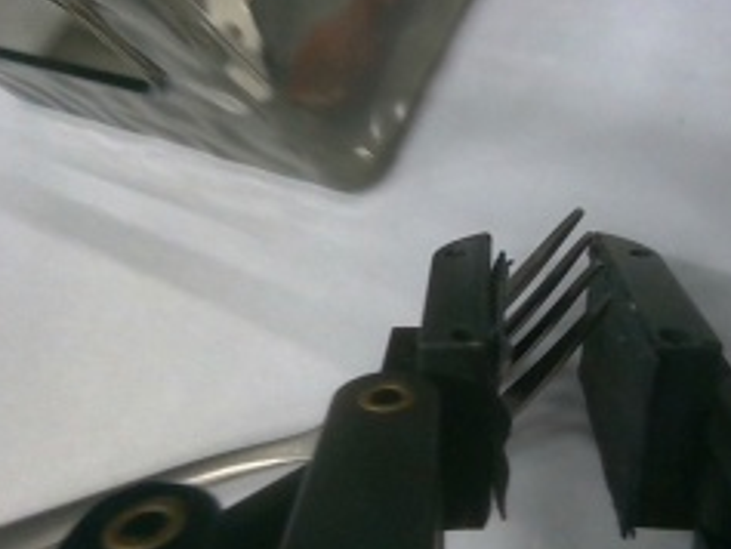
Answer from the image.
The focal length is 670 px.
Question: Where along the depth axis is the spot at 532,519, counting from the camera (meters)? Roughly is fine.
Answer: 0.11

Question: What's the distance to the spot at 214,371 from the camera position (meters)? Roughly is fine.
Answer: 0.15

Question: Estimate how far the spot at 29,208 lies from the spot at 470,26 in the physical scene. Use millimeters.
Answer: 135

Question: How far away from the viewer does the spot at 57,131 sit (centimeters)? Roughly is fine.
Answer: 22

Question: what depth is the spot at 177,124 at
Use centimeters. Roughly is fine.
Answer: 17

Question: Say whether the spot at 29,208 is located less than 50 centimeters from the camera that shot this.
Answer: yes

